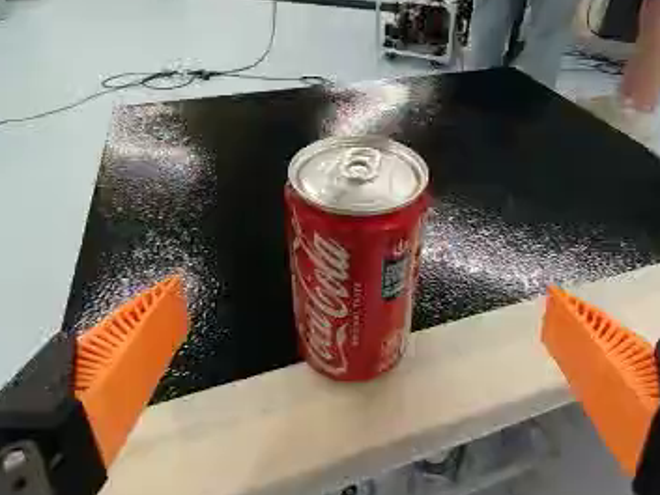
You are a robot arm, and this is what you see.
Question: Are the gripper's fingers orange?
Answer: Yes, both are orange.

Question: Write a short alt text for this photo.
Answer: A red Coca-Cola can stands at the edge of a shiny black surface between two orange gripper fingers.

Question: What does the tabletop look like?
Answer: Glossy black with a pale, wood-like edge.

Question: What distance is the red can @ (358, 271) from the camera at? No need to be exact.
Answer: 173 mm

